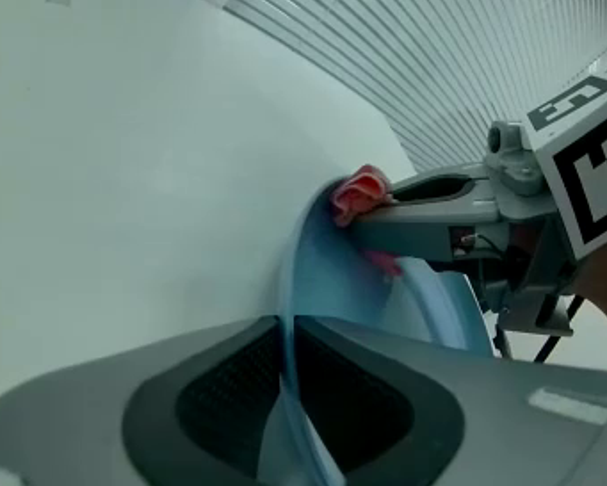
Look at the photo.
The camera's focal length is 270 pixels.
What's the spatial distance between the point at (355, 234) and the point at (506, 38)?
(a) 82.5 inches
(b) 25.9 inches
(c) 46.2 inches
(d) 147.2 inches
(b) 25.9 inches
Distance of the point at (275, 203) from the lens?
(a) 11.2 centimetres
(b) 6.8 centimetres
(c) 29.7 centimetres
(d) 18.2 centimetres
(d) 18.2 centimetres
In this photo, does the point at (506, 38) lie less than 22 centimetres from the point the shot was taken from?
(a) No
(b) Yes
(a) No
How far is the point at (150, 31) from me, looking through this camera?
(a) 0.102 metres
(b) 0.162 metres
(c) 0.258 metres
(b) 0.162 metres
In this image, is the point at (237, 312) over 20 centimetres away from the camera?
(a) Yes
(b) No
(b) No
